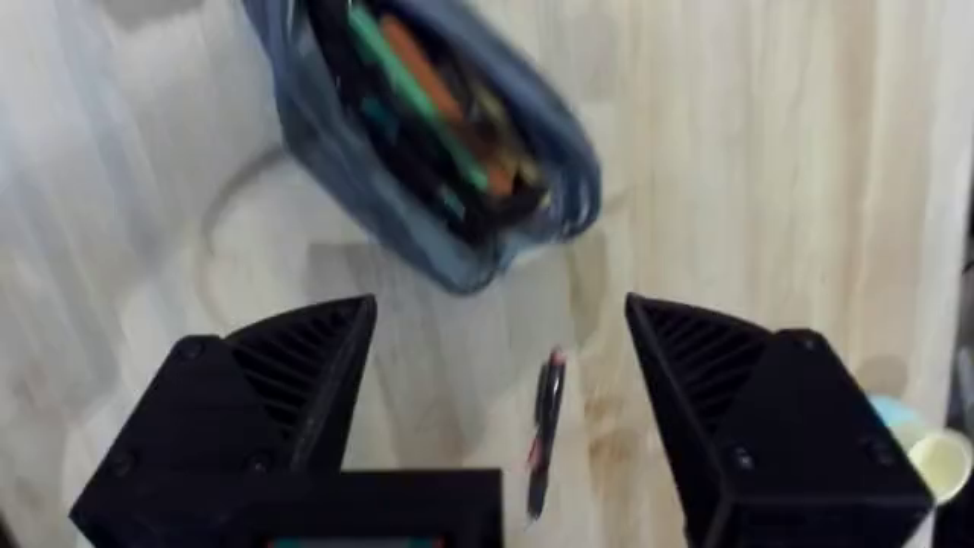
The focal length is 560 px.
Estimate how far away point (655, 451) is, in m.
0.427
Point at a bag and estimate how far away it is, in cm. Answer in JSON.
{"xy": [458, 218], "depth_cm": 31.2}
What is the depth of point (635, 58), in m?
0.340
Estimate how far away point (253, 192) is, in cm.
32.1
